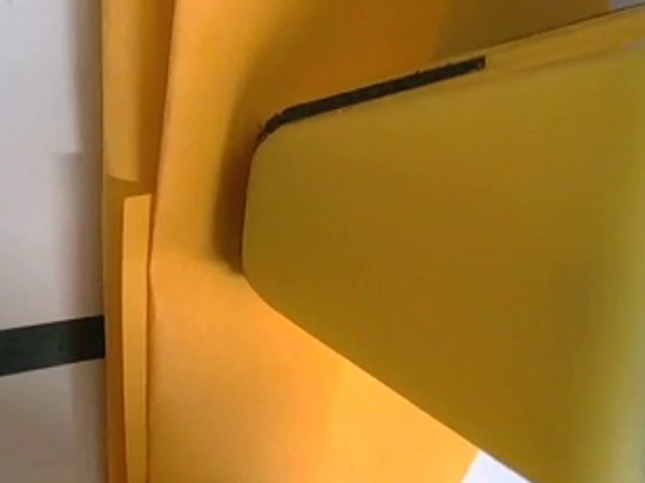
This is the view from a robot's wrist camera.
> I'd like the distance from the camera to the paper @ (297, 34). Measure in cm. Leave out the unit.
8.7
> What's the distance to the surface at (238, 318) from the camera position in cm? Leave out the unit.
8.4
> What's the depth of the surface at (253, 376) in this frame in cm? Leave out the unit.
8.6
